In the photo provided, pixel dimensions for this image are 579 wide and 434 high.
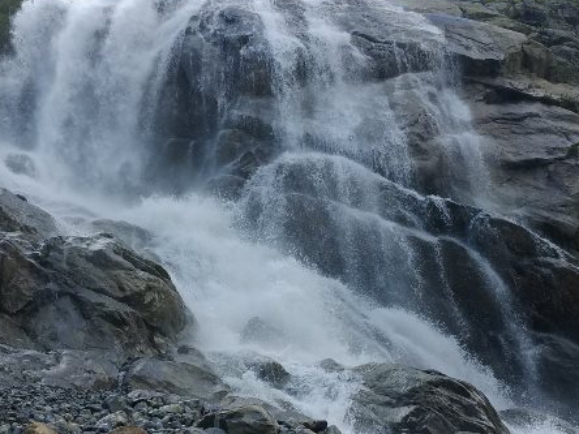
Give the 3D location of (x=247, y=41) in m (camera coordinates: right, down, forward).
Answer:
(-1.47, -6.05, 31.27)

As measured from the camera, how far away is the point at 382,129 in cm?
2926

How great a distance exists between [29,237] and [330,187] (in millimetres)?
10514

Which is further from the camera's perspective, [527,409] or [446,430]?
[527,409]

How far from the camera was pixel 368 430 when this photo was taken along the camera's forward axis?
14.3 m

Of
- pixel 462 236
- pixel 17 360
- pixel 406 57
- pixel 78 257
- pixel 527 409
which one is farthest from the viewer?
pixel 406 57

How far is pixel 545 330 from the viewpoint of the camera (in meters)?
24.7

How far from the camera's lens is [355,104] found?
30236 mm

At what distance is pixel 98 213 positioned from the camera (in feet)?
91.1

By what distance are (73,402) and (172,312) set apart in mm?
6387

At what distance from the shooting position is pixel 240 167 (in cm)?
2801

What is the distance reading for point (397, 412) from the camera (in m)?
14.8

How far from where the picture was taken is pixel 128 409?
11.0m

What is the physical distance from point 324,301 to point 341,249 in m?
3.33

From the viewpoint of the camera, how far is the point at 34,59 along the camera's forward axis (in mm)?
36491

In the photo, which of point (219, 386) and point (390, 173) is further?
point (390, 173)

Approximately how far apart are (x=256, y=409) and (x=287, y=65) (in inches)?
872

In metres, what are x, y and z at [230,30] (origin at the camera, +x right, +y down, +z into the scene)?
(-2.09, -6.51, 31.78)

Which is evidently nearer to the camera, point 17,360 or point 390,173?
point 17,360

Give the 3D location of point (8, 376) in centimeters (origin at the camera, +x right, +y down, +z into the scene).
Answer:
(-395, 224, 1241)

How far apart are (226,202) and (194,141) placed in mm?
4698

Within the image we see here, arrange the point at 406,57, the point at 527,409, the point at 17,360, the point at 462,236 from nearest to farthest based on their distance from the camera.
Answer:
1. the point at 17,360
2. the point at 527,409
3. the point at 462,236
4. the point at 406,57

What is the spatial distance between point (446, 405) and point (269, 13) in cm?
2155
